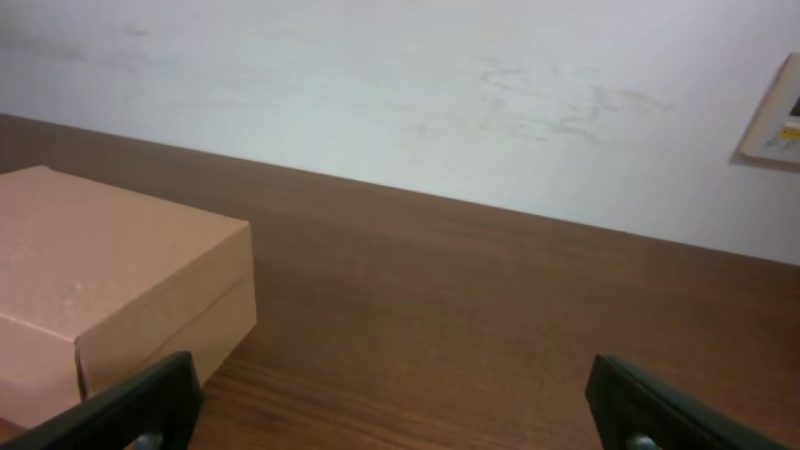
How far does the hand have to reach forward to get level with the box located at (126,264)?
5.0 inches
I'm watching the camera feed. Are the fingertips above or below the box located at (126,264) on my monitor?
below
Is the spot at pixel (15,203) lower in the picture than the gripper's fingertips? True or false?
false
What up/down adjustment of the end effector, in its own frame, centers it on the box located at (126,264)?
down: 1.8 inches
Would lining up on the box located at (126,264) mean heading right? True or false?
false
